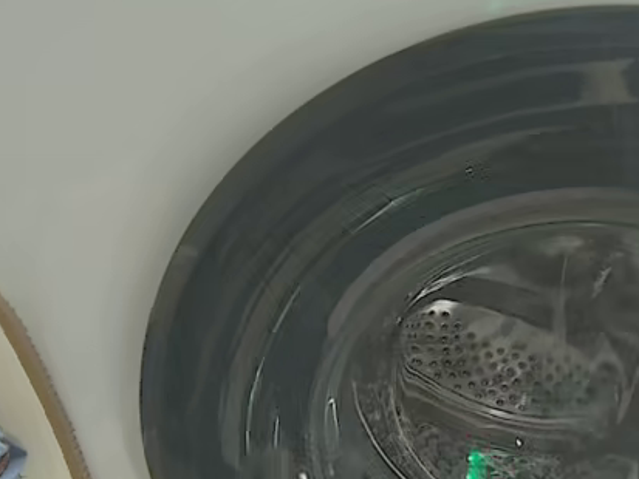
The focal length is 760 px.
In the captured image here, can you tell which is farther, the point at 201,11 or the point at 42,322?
the point at 42,322

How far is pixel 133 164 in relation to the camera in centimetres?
41.5

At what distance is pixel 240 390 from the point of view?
42.4 centimetres

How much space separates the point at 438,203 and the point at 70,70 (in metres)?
0.198

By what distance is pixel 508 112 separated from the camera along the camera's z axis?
0.342 m

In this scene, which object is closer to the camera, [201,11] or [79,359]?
[201,11]

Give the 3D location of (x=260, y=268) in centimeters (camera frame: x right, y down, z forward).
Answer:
(-2.9, 1.5, 39.1)

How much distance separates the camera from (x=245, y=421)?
1.419ft

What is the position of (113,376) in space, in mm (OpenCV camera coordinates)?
(-128, 85, 476)

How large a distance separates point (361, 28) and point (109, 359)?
25.0cm

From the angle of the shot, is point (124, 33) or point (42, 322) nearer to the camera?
point (124, 33)

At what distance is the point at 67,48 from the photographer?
399 mm

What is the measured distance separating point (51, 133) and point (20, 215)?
5.7cm

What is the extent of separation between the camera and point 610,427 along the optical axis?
46.6 cm

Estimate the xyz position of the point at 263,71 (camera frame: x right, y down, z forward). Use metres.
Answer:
(-0.027, -0.080, 0.381)

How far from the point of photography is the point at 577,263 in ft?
1.388

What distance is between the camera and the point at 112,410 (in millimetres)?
490

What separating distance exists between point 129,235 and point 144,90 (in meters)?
0.083

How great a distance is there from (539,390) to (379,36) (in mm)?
241

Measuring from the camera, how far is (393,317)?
0.449 metres

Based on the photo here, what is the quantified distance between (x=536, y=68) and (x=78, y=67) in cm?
22.3
